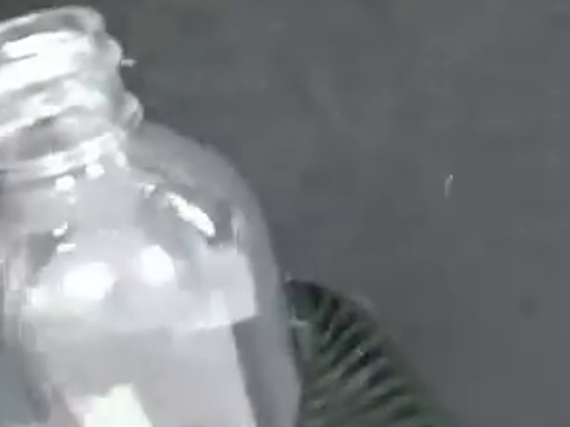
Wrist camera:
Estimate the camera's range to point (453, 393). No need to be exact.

around 0.19 m

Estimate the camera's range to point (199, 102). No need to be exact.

around 0.16 m

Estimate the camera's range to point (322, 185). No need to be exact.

around 0.17 m

